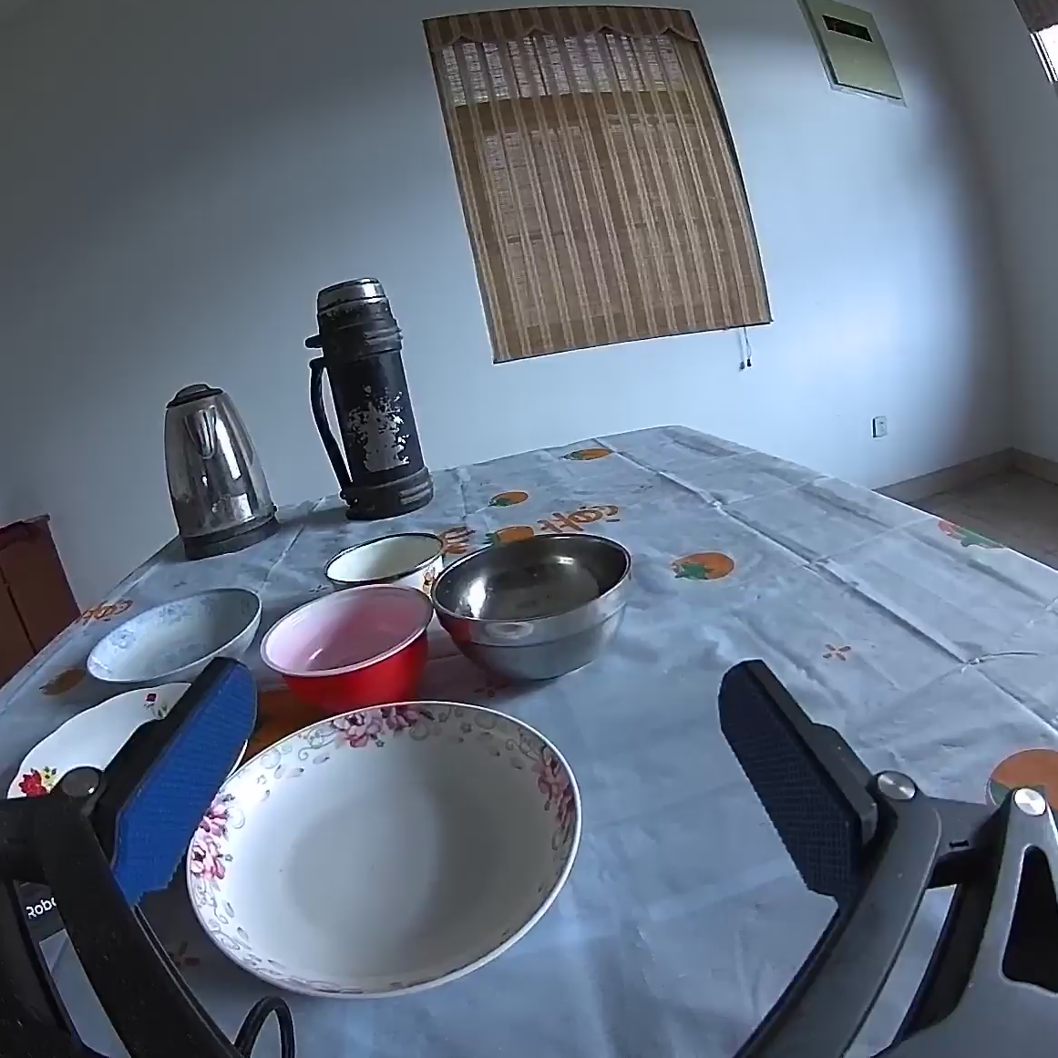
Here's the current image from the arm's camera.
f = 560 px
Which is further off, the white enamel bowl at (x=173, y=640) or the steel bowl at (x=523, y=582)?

the white enamel bowl

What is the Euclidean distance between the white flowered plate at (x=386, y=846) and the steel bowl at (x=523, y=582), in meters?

~0.211 meters

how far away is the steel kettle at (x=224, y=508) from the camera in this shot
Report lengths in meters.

~0.762 meters

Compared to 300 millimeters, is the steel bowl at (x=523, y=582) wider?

nope

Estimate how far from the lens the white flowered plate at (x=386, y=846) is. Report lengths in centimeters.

~22.0 centimeters

